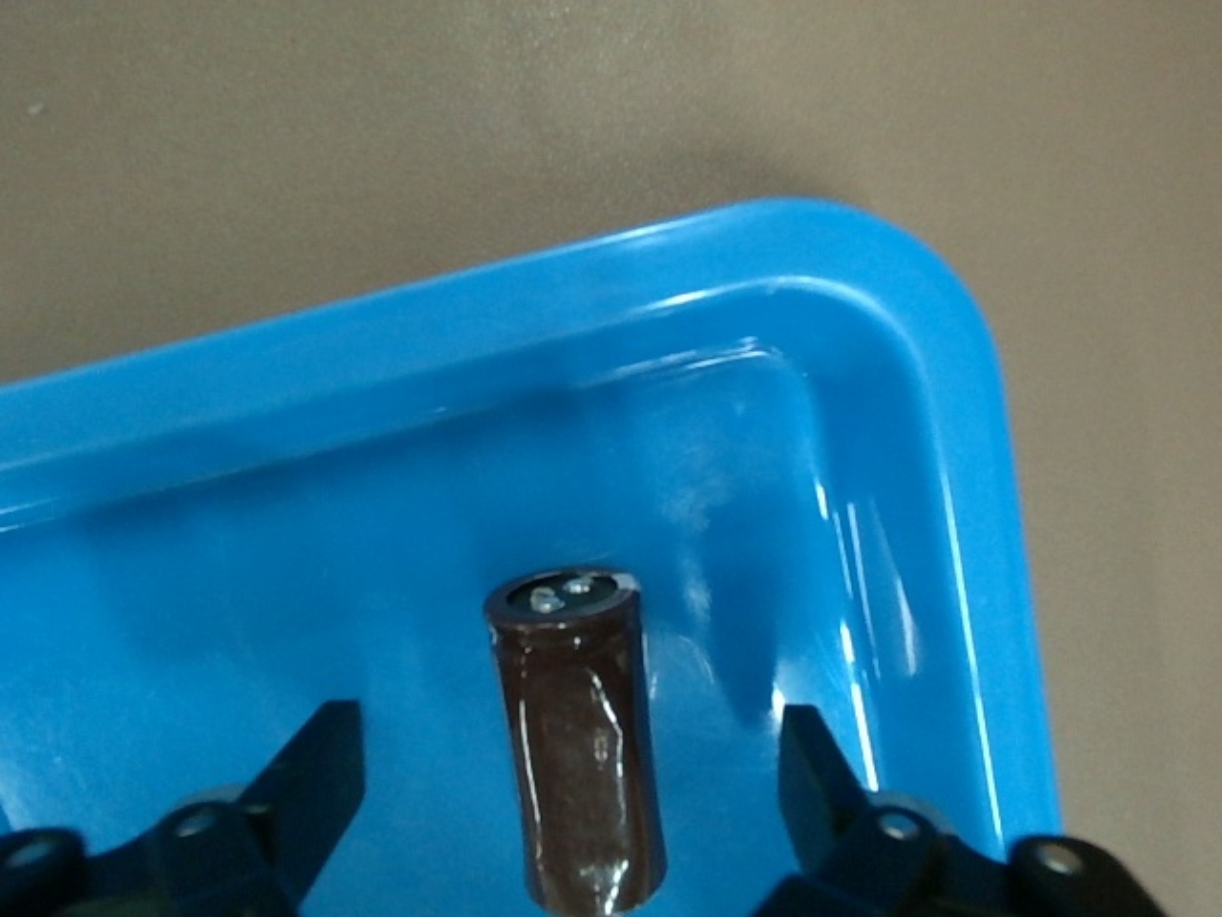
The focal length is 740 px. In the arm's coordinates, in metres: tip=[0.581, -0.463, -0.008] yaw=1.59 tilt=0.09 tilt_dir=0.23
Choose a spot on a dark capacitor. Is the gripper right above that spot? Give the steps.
Dark capacitor: at (575, 740)
Going straight down, the gripper lands at: (570, 746)
Offset right in the image: about 0.002 m
Offset up in the image: about 0.018 m
Image right, in the arm's axes = (cos(yaw), sin(yaw)) = (cos(1.59), sin(1.59)) = (-0.019, 1.000)
Image up, in the arm's axes = (-sin(yaw), cos(yaw)) = (-1.000, -0.019)
Move = offset right * image right + offset up * image up = 0.002 * (-0.019, 1.000) + 0.018 * (-1.000, -0.019) = (-0.018, 0.002) m
Target = tip + move = (0.581, -0.463) + (-0.018, 0.002) = (0.563, -0.461) m
Length of the move = sqrt((-0.018)^2 + 0.002^2) = 0.018 m
Lined up (within 0.02 m)? 0.018 < 0.02, so yes
